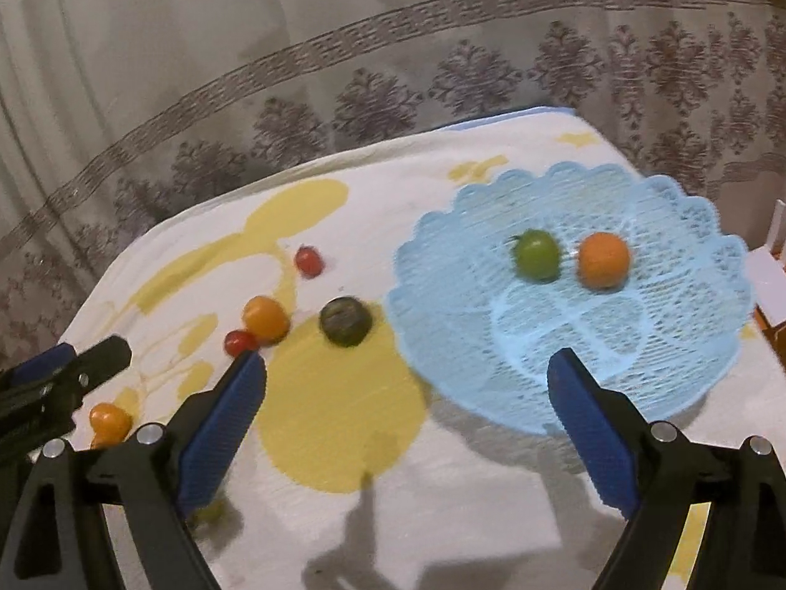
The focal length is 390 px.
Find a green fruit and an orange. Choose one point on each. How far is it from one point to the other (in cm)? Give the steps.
Green fruit: pixel (537, 255), depth ≈ 24.9 cm
Orange: pixel (602, 260), depth ≈ 22.2 cm
Offset across the image ≈ 3.7 cm
Depth offset = 24.9 - 22.2 = 2.7 cm
Distance = sqrt(offset across the image^2 + depth offset^2) = sqrt(3.7^2 + 2.7^2) = 4.6 cm
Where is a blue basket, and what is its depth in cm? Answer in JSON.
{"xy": [657, 341], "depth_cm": 18.9}
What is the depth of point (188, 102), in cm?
51.7
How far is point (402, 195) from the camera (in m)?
0.41
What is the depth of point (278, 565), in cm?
15.7
